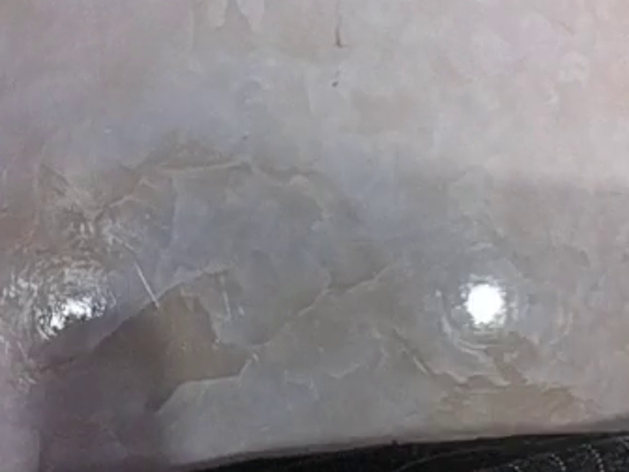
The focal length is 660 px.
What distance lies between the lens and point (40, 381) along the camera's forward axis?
167 millimetres

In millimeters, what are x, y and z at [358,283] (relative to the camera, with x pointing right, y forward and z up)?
(13, 202, -15)

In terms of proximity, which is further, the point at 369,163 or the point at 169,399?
the point at 369,163

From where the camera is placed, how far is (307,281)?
7.76 inches

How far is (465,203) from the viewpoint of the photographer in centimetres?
22.0

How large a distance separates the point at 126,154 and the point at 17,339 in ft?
0.199

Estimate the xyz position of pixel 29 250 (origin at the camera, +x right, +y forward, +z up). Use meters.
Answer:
(-0.079, 0.172, -0.004)

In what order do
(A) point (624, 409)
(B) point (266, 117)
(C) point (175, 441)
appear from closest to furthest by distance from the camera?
(C) point (175, 441) < (B) point (266, 117) < (A) point (624, 409)

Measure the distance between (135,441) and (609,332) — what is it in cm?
17.4

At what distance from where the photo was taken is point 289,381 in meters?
0.190

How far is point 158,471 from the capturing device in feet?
0.567

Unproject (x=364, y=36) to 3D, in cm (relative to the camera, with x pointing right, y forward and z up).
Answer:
(1.6, 21.9, 6.8)

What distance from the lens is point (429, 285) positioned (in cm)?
21.0

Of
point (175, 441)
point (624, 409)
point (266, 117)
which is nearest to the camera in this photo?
point (175, 441)

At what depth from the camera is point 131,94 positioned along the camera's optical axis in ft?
0.619

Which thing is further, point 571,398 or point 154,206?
point 571,398

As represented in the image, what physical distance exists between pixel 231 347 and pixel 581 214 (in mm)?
141

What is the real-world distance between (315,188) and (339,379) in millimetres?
58

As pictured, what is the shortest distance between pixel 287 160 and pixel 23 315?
9.0cm

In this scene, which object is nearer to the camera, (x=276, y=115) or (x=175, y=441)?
(x=175, y=441)

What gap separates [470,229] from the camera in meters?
0.219

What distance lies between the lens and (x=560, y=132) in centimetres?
24.1

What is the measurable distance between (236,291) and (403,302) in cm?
5.3
